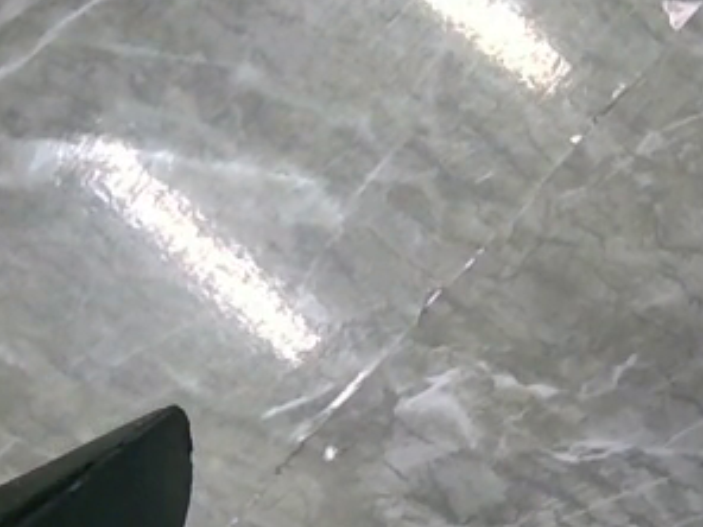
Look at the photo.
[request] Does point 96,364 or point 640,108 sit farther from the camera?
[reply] Point 96,364
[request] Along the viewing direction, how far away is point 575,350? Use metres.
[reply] 0.259 meters
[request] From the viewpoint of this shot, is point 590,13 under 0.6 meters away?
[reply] Yes
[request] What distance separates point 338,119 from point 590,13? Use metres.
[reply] 0.076 meters
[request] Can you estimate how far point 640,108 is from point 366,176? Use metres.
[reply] 0.078 meters
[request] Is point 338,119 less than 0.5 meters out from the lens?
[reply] Yes
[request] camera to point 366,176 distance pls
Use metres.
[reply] 0.269 meters
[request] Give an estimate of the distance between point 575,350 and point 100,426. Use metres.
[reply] 0.146 meters
